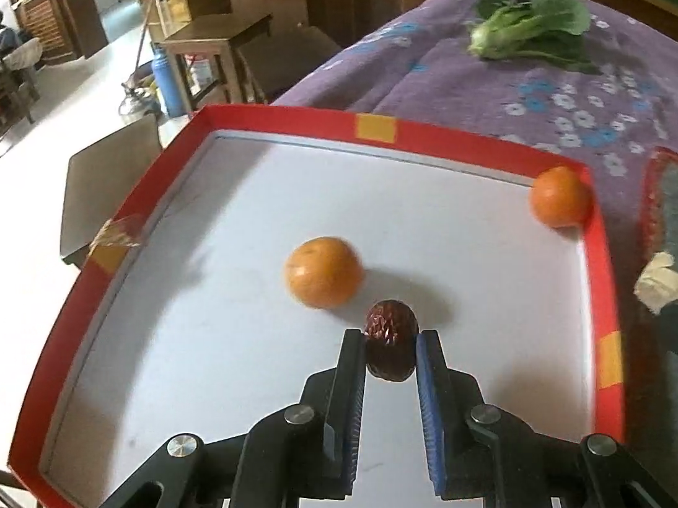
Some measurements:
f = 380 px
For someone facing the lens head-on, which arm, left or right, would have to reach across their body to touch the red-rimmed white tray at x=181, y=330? Left.
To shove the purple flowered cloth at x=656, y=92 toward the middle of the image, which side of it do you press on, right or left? Right.
